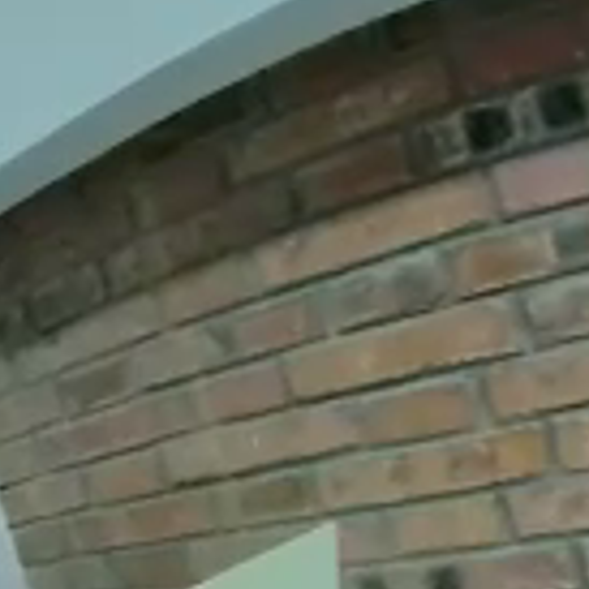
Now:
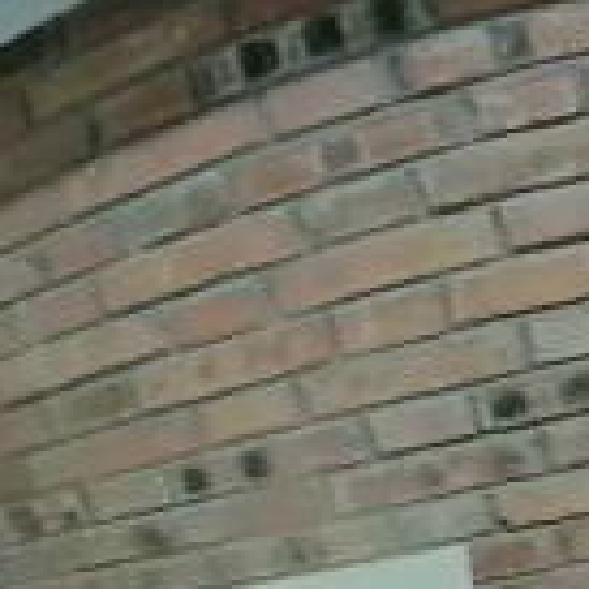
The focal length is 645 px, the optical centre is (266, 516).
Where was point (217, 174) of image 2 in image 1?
[432, 254]
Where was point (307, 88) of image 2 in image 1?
[541, 164]
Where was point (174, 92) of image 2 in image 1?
[389, 161]
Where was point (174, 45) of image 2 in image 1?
[391, 108]
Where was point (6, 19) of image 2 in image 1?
[209, 69]
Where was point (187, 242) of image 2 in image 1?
[393, 329]
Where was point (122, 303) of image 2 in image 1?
[313, 389]
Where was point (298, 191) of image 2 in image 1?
[525, 280]
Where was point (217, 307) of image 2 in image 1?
[421, 404]
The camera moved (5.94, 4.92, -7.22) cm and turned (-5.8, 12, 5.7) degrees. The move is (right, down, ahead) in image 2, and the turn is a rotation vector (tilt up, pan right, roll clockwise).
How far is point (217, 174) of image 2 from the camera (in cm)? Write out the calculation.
Match in image 1: (432, 254)
Lens distortion: too large to triangulate
Depth ≈ 62.2 cm
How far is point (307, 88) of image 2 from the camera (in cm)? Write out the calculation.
Match in image 1: (541, 164)
Lens distortion: too large to triangulate
Depth ≈ 57.1 cm
